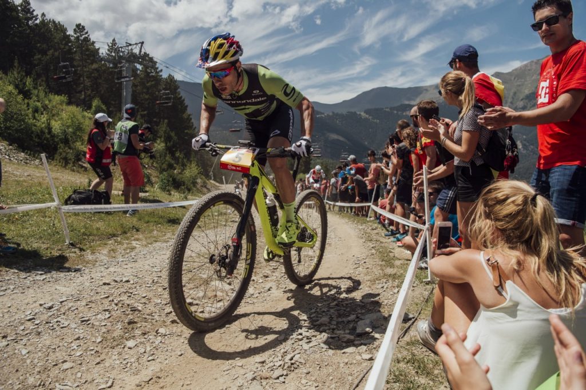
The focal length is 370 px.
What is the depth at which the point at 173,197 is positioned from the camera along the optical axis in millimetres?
16062

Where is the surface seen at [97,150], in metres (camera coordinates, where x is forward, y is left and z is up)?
(8.73, 4.68, 1.07)

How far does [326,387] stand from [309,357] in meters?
0.44

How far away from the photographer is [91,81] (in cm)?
6125

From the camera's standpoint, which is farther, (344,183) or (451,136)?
(344,183)

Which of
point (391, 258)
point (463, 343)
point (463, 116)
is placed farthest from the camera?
point (391, 258)

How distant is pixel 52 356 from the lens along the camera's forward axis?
10.0 feet

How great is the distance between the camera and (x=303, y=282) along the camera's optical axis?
5000 millimetres

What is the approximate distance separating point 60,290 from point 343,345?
330 centimetres

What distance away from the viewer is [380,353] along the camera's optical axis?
6.45 feet

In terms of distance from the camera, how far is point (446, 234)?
304 centimetres

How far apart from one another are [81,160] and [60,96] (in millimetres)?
22154

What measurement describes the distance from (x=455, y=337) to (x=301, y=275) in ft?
11.6

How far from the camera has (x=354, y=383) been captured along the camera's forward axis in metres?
2.78

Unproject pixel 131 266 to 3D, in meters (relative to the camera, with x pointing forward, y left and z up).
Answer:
(5.38, 2.37, -1.06)

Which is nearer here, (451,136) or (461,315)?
(461,315)

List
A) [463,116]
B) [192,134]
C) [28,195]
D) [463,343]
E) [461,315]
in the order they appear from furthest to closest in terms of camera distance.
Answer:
[192,134] > [28,195] > [463,116] > [461,315] > [463,343]

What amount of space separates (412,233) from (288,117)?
2.69 meters

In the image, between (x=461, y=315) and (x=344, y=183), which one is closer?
(x=461, y=315)

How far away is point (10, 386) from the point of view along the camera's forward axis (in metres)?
2.70

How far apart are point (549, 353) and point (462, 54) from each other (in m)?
3.45

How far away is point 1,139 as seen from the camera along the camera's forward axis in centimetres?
1761

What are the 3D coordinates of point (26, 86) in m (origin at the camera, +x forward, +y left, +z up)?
(29.36, 21.42, 8.77)
